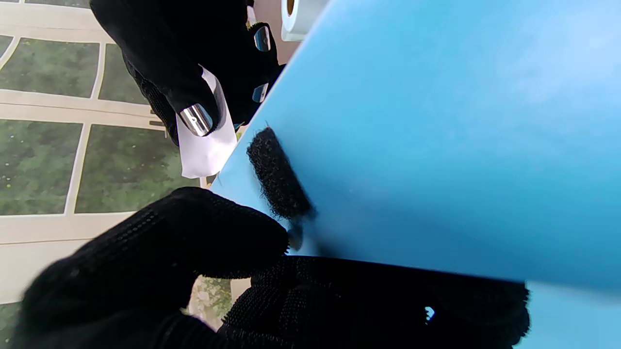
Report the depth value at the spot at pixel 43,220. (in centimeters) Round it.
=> Approx. 40 cm.
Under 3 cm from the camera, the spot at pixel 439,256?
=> No.
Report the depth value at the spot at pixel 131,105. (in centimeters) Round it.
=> Approx. 59 cm.
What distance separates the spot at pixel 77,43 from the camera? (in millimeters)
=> Approx. 625 mm.
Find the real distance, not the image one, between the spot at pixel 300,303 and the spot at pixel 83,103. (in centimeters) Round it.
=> Approx. 68 cm.
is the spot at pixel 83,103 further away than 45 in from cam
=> No.
